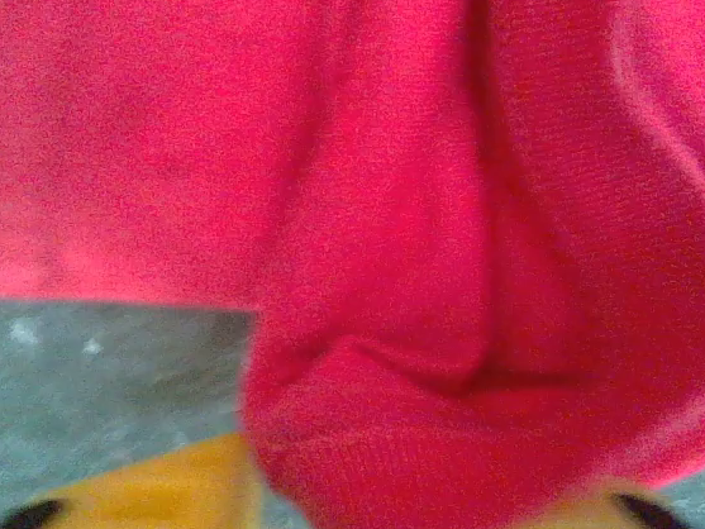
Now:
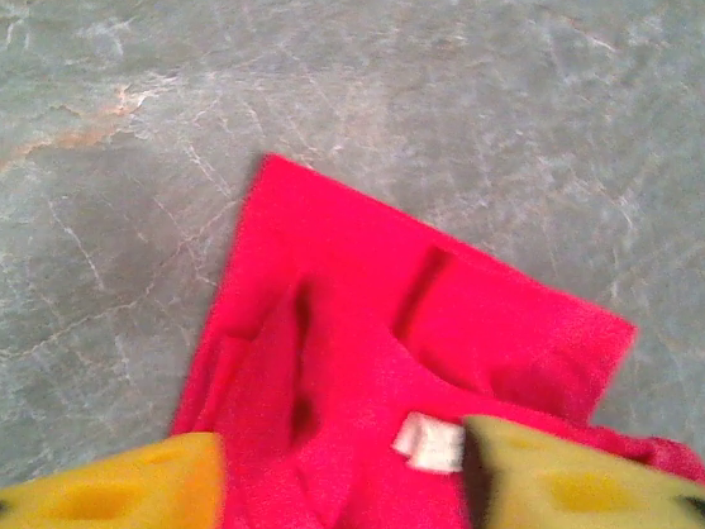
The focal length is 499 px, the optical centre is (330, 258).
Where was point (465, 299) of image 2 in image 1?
out of view
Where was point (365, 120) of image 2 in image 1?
out of view
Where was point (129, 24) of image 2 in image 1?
out of view
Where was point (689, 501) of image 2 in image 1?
on the gripper
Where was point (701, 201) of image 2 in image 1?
out of view
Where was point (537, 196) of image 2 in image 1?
out of view
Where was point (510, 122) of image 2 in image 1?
out of view
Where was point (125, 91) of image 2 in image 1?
out of view
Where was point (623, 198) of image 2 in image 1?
out of view
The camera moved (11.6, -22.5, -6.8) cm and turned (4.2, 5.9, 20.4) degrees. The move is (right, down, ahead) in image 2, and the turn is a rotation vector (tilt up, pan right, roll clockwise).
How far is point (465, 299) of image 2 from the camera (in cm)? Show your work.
In image 1: out of view, so can't triangulate
Depth by eye ≈ 19.6 cm
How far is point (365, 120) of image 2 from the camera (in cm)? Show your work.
In image 1: out of view, so can't triangulate
Depth by eye ≈ 18.6 cm
